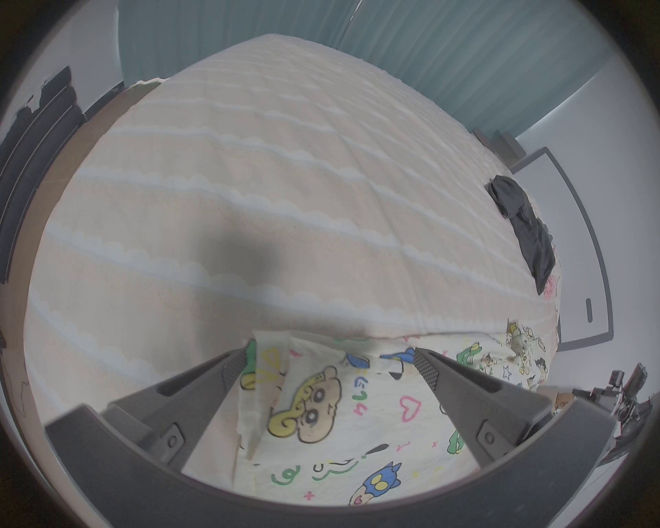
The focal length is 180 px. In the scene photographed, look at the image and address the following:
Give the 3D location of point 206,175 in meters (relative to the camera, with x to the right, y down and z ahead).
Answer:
(-0.115, -0.083, 0.135)

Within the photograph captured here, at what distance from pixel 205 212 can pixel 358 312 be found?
0.501ft

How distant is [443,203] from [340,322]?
0.891 feet

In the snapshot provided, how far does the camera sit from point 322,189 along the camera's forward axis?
0.174m

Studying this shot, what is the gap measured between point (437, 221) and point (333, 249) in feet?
0.598

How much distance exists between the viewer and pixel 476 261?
0.253 metres

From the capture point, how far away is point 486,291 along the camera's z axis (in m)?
0.242

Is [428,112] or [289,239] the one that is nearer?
[289,239]

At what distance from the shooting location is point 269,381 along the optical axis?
8.7 cm

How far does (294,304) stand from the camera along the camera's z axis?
12.9 centimetres

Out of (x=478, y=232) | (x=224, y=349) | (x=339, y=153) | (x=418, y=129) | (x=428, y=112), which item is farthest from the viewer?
(x=428, y=112)

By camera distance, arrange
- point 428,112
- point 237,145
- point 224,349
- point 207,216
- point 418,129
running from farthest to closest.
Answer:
1. point 428,112
2. point 418,129
3. point 237,145
4. point 207,216
5. point 224,349

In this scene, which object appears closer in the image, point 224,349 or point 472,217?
point 224,349

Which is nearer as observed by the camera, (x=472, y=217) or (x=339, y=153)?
(x=339, y=153)

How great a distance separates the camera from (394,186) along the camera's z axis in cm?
22.1

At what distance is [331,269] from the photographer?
0.489 feet

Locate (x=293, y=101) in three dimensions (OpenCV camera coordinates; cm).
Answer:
(-5.8, -25.6, 21.6)

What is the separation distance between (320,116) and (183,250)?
0.259 metres

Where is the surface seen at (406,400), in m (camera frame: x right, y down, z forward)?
(0.061, 0.108, 0.112)

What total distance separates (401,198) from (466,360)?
8.64 inches

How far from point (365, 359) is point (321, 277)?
71 millimetres

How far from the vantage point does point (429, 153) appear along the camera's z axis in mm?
321

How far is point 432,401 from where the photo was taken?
11.9 cm
